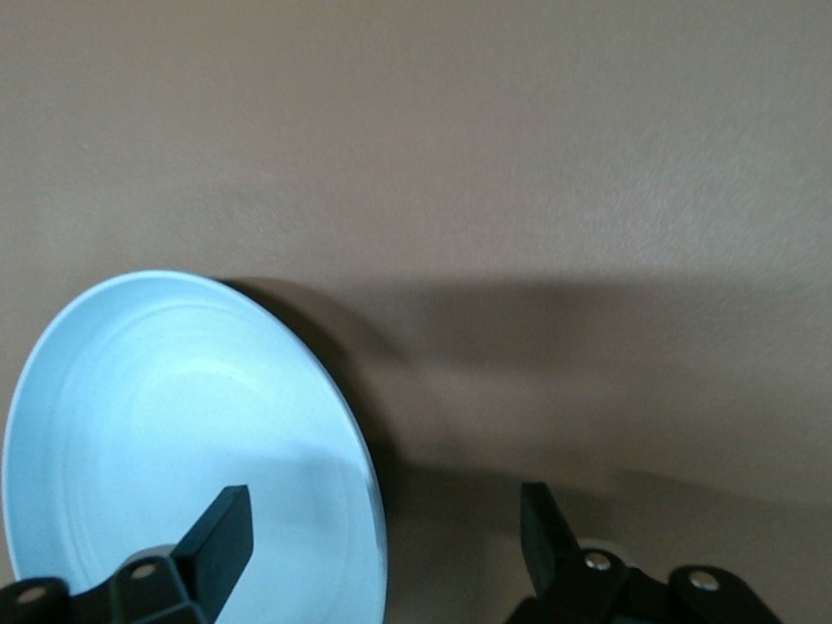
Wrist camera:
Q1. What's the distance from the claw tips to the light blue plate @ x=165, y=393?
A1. 4.8 in away.

